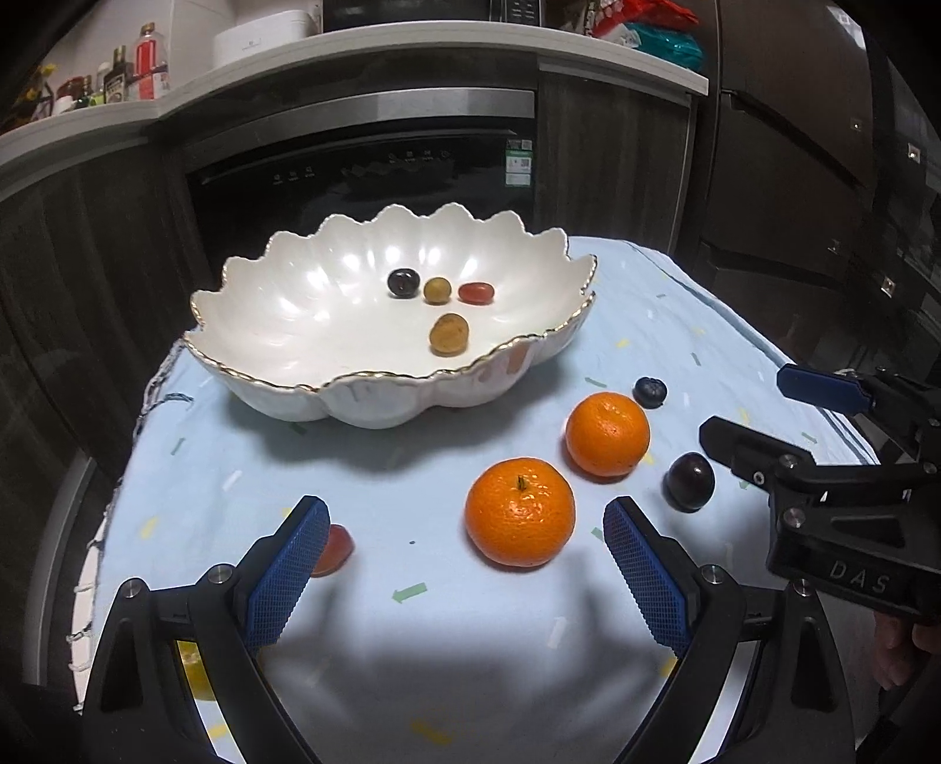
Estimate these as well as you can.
What's the minimum gripper opening that fits around the mandarin at 521,505? (Unit: cm) Round it. Spell it out.
four centimetres
Determine whether the blueberry at 648,391 or the white bowl is closer to the camera.
the blueberry
Please tell me the depth of the mandarin at 521,505 as seen from the camera. (Unit: cm) Round it. Spell it out.
thirteen centimetres
